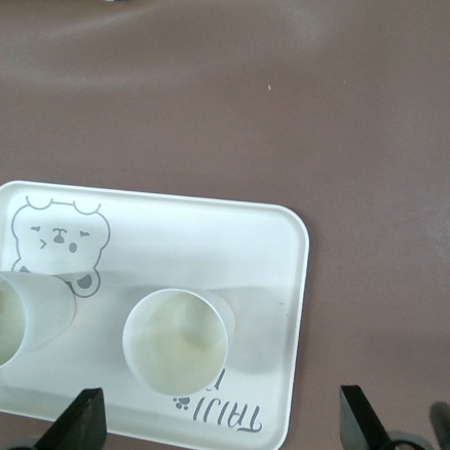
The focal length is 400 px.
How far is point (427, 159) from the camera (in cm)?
33.3
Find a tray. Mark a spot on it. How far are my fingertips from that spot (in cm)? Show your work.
Where the fingertips would meet: at (221, 392), depth ~ 16.4 cm
Tray: at (120, 246), depth ~ 37.3 cm
Ahead = object depth - fingertip depth = 37.3 - 16.4 = 20.9 cm
Right of the fingertips ~ -10.9 cm
Down from the fingertips ~ -6.2 cm
Straight-line distance = sqrt(ahead**2 + right**2 + down**2) = sqrt(20.9**2 + (-10.9)**2 + (-6.2)**2) = 24.4 cm
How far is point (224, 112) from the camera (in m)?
0.36
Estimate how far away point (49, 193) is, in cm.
38.3
